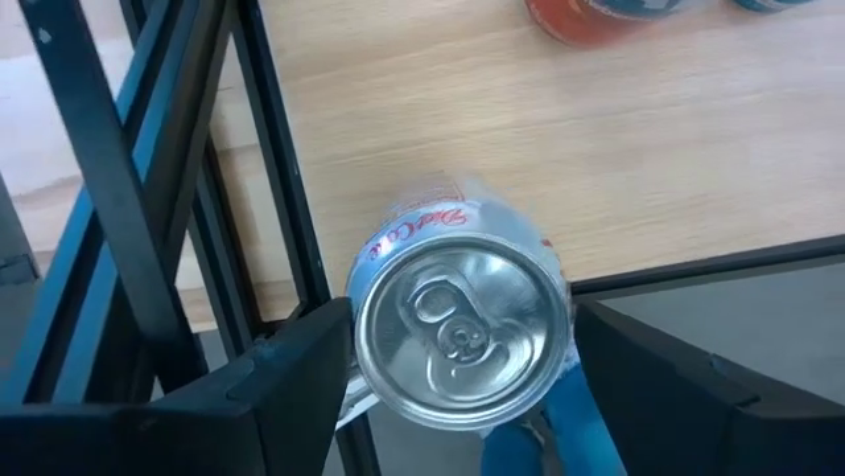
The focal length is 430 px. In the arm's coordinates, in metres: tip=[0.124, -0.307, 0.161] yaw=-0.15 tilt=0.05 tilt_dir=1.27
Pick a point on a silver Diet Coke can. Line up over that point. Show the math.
Silver Diet Coke can: pixel (456, 286)
Spot straight below the gripper: (465, 316)
Offset right in the picture ≈ -0.004 m
Offset up in the picture ≈ 0.011 m
Picture right, in the arm's axes = (cos(yaw), sin(yaw)) = (cos(-0.15), sin(-0.15)) = (0.989, -0.149)
Picture up, in the arm's axes = (-sin(yaw), cos(yaw)) = (0.149, 0.989)
Move = offset right * picture right + offset up * picture up = -0.004 * (0.989, -0.149) + 0.011 * (0.149, 0.989) = (-0.002, 0.011) m
Goal = tip + move = (0.124, -0.307) + (-0.002, 0.011) = (0.122, -0.296) m
Distance to move = sqrt((-0.002)^2 + 0.011^2) = 0.011 m
Already lined up (within 0.02 m)? 0.011 < 0.02, so yes
